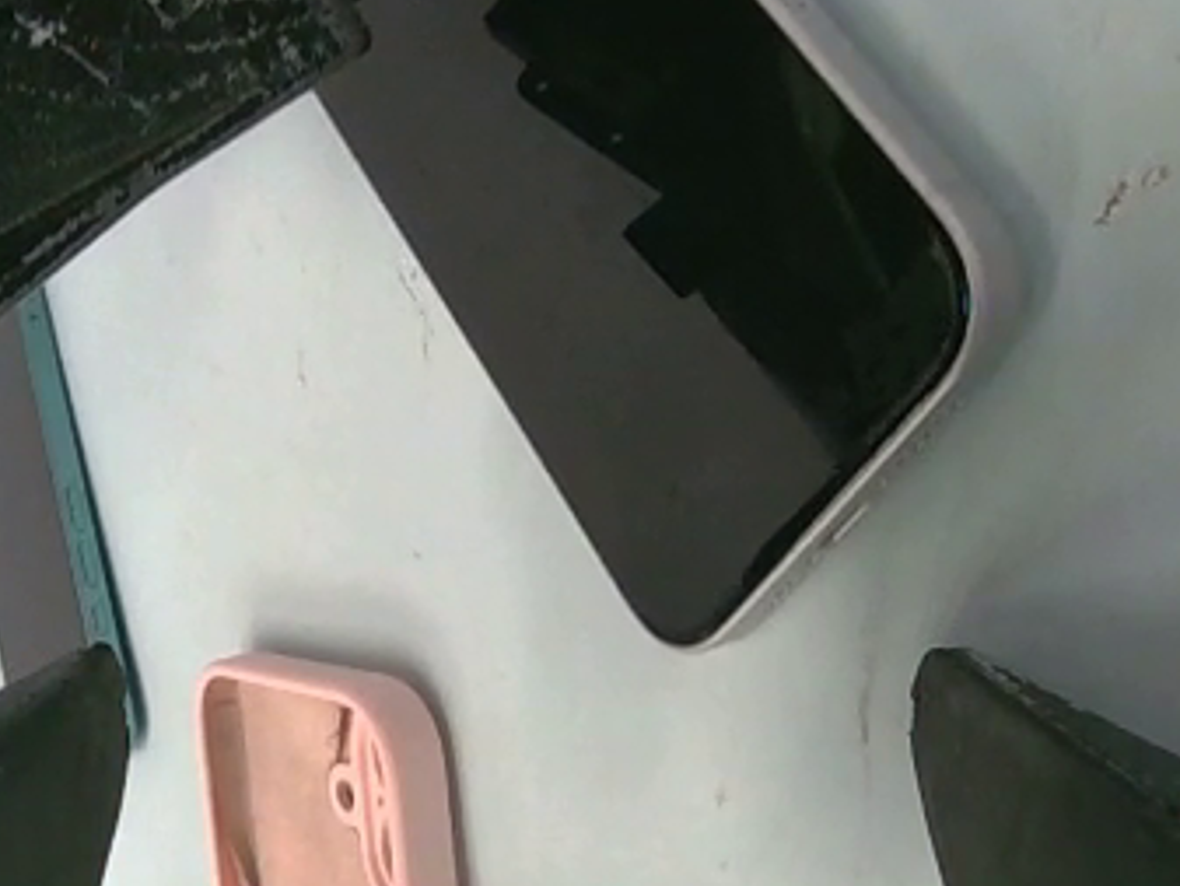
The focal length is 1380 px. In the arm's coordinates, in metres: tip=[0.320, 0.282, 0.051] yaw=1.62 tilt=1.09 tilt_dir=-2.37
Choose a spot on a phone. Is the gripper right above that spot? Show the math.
Phone: at (702, 250)
Going straight down, the gripper lands at: (724, 630)
Offset right in the image ~ -0.003 m
Offset up in the image ~ 0.046 m
Image right, in the arm's axes = (cos(yaw), sin(yaw)) = (cos(1.62), sin(1.62)) = (-0.049, 0.999)
Image up, in the arm's axes = (-sin(yaw), cos(yaw)) = (-0.999, -0.049)
Move = offset right * image right + offset up * image up = -0.003 * (-0.049, 0.999) + 0.046 * (-0.999, -0.049) = (-0.046, -0.005) m
Target = tip + move = (0.320, 0.282) + (-0.046, -0.005) = (0.274, 0.277) m
Distance to move = sqrt((-0.046)**2 + (-0.005)**2) = 0.046 m
Lined up (within 0.02 m)? 0.046 >= 0.02, so no
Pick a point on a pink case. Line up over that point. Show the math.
Pink case: at (327, 765)
Going straight down, the gripper lands at: (724, 630)
Offset right in the image ~ -0.104 m
Offset up in the image ~ -0.046 m
Image right, in the arm's axes = (cos(yaw), sin(yaw)) = (cos(1.62), sin(1.62)) = (-0.049, 0.999)
Image up, in the arm's axes = (-sin(yaw), cos(yaw)) = (-0.999, -0.049)
Move = offset right * image right + offset up * image up = -0.104 * (-0.049, 0.999) + (-0.046) * (-0.999, -0.049) = (0.051, -0.102) m
Target = tip + move = (0.320, 0.282) + (0.051, -0.102) = (0.371, 0.180) m
Distance to move = sqrt(0.051**2 + (-0.102)**2) = 0.114 m
Lined up before moving (within 0.02 m)? 0.114 >= 0.02, so no
